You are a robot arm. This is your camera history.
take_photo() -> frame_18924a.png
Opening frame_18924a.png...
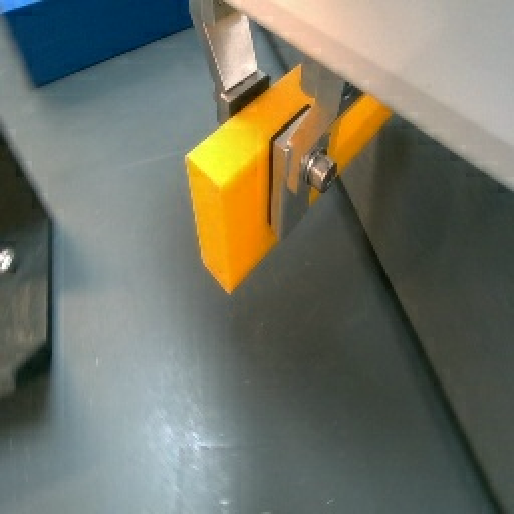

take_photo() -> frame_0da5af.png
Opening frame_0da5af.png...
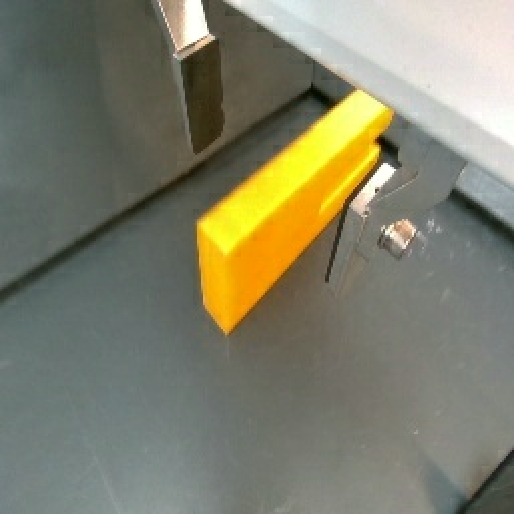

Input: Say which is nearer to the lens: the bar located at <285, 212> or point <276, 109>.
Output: That's the bar located at <285, 212>.
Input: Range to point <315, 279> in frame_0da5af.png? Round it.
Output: Maybe 19 centimetres.
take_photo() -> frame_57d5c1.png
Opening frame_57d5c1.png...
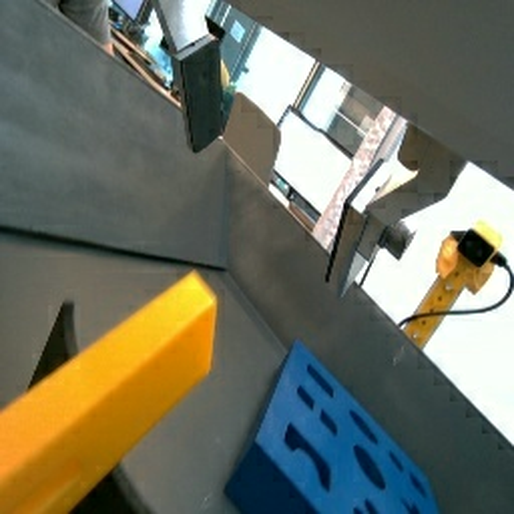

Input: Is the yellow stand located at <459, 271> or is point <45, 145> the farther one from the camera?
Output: The yellow stand located at <459, 271> is further.
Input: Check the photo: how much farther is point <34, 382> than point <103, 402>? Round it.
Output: 7 centimetres, approximately.
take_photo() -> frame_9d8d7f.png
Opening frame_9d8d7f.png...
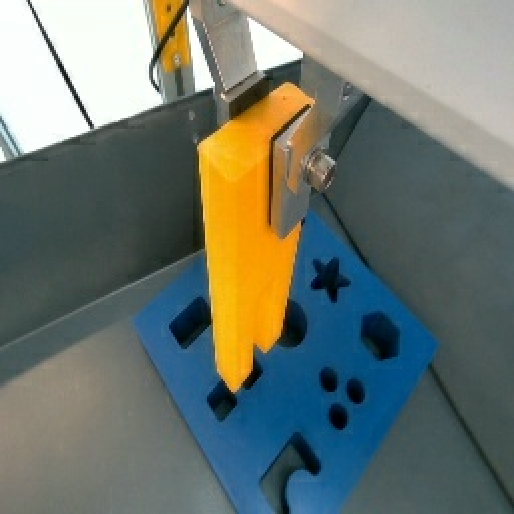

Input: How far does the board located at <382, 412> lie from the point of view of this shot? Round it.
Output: Estimated at 29 centimetres.
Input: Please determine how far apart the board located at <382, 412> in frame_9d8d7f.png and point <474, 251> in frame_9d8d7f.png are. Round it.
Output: My estimate is 17 centimetres.
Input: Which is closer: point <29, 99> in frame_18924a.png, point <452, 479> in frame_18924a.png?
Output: It looks like point <452, 479> in frame_18924a.png is nearer.
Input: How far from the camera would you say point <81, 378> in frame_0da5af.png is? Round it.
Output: Approximately 16 centimetres.
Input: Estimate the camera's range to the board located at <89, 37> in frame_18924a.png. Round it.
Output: Around 28 centimetres.
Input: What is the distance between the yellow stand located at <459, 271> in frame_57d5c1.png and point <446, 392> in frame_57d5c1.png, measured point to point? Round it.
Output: Around 15 centimetres, point to point.
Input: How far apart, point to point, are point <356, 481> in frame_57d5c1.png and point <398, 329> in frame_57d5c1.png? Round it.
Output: Best guess: 25 centimetres.
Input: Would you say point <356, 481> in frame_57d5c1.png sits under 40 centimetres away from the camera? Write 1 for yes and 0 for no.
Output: 1
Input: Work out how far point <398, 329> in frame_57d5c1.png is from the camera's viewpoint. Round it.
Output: Around 51 centimetres.
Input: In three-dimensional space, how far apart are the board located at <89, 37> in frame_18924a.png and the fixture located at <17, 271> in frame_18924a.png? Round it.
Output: Estimated: 18 centimetres.
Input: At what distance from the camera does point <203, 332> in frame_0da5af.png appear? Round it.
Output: Roughly 17 centimetres.
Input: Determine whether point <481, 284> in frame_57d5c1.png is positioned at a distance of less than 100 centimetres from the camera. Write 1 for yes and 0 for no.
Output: 1
